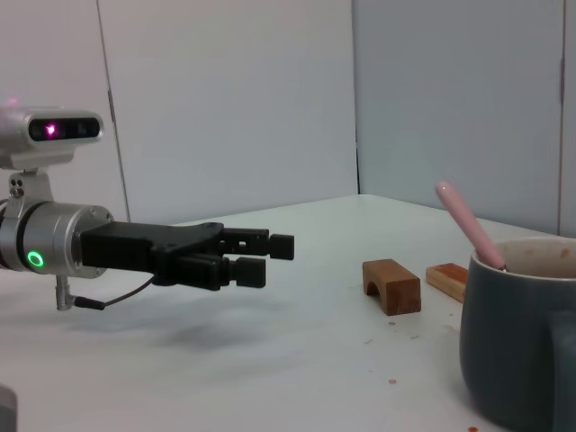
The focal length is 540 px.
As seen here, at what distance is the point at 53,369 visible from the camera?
39.7cm

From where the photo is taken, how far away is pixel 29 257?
16.08 inches

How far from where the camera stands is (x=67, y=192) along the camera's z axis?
2.605 ft

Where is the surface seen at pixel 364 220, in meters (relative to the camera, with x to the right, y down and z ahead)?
(0.105, 0.004, 0.805)

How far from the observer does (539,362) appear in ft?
0.875

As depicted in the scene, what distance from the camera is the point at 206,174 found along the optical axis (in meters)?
0.872

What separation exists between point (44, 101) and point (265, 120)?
0.326m

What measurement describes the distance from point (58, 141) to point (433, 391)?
12.29 inches

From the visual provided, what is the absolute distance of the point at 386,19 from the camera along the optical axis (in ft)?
2.796

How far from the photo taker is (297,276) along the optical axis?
567 millimetres

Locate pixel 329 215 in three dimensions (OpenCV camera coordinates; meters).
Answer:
(0.056, -0.003, 0.849)

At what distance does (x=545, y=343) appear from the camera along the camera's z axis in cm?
26.3

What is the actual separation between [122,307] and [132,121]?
38.3 centimetres

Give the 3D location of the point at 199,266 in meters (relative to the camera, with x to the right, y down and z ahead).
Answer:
(-0.066, 0.034, 0.378)

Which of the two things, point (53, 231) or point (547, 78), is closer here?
point (53, 231)

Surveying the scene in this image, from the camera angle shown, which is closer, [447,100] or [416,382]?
[416,382]

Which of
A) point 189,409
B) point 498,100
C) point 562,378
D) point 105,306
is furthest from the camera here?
point 498,100

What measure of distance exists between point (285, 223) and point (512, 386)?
21.78 inches

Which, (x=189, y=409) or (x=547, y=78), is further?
(x=547, y=78)

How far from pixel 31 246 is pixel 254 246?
16.8 centimetres

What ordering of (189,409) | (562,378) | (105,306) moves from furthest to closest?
1. (105,306)
2. (189,409)
3. (562,378)

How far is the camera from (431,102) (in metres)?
0.802

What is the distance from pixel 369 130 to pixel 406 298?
542mm
